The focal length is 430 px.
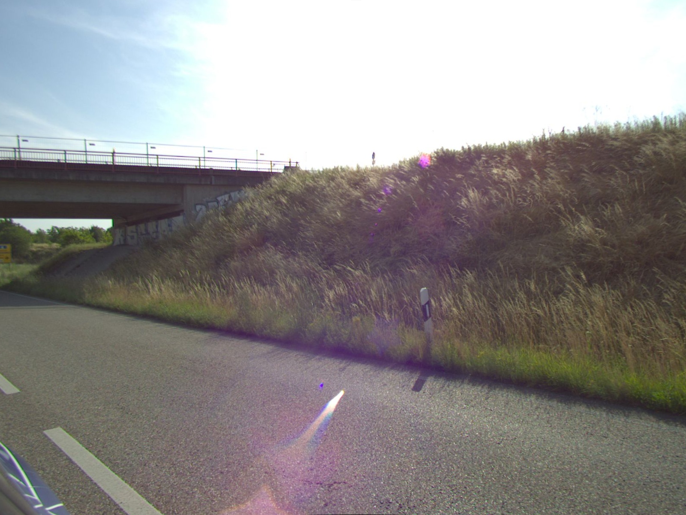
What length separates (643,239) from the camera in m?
8.51

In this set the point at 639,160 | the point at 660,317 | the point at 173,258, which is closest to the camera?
the point at 660,317

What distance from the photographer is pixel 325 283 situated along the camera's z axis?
12661 millimetres

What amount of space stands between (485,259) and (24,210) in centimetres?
3302

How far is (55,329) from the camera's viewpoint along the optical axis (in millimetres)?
10235

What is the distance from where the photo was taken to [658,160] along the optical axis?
10.4m

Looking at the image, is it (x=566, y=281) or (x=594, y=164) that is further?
(x=594, y=164)

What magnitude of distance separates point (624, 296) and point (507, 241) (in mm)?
3865

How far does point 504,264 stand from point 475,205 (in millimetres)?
2244

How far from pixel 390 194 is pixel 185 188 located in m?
16.9

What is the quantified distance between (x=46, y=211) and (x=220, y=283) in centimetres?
2283

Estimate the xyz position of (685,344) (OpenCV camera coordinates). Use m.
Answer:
(4.48, 1.11, 5.42)

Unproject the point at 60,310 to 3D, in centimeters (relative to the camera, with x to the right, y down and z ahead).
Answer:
(-948, 173, 1479)

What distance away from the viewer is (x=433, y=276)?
9732 mm

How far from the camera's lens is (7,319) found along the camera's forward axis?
490 inches

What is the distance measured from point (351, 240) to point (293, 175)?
13.0m

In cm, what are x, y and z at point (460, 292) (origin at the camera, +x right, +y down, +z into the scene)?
(244, 70, 876)

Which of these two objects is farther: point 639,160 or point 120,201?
point 120,201

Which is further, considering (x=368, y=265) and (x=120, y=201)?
(x=120, y=201)

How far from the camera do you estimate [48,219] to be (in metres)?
35.6

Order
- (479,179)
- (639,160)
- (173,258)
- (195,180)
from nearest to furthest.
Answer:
(639,160)
(479,179)
(173,258)
(195,180)

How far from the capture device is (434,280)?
10019 millimetres

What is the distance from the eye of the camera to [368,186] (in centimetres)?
1848
